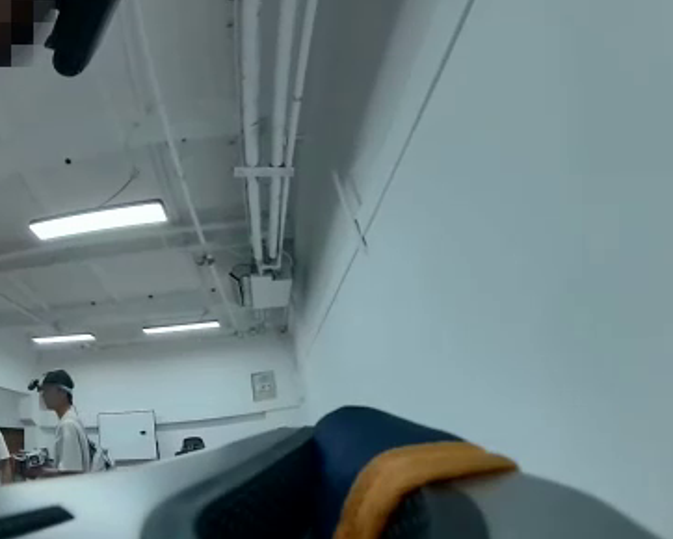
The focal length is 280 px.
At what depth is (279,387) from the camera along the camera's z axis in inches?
192.29

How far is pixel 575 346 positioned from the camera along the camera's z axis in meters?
0.492

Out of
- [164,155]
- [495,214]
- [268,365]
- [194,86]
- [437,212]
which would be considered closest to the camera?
[495,214]

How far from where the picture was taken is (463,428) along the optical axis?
2.758 ft

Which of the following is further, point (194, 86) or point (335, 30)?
point (194, 86)

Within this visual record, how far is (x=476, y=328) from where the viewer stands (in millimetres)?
797

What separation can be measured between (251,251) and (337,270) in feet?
6.090

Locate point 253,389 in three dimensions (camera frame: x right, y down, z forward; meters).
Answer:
(-1.525, 2.221, 4.737)

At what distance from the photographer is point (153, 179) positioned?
95.50 inches

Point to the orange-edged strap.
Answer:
[367,517]

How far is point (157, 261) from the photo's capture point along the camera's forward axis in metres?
3.312

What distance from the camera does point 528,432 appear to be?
23.26 inches

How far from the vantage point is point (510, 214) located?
0.653m

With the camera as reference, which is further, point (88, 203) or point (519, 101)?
point (88, 203)

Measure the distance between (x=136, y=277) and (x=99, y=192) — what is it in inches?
62.02

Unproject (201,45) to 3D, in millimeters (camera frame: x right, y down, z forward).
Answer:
(-1001, -1753, 1706)

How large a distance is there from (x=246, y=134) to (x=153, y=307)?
3.853 metres

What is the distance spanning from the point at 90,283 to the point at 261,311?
275.1 centimetres
